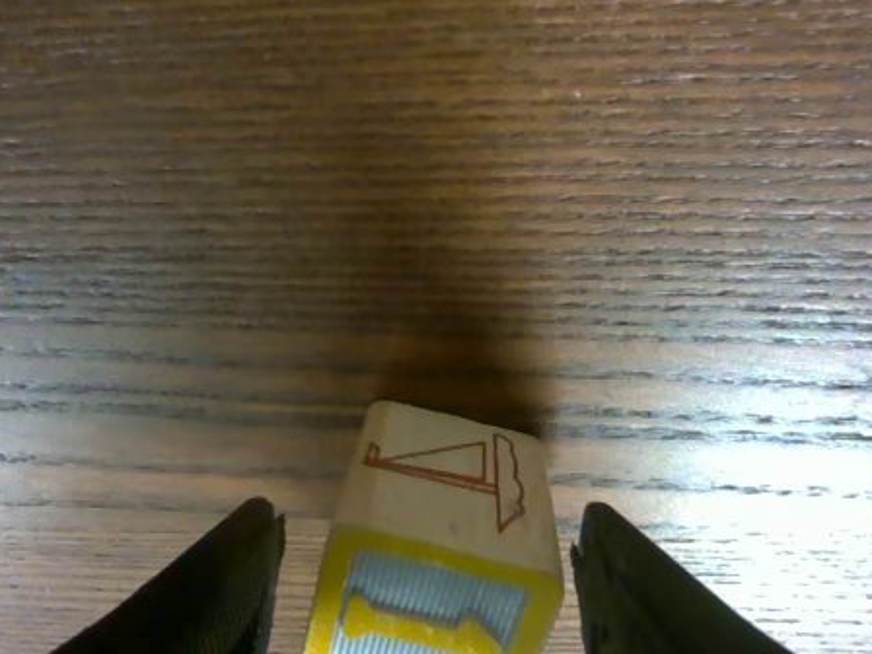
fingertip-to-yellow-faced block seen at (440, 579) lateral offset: Right: 2 mm.
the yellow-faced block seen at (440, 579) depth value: 79 mm.
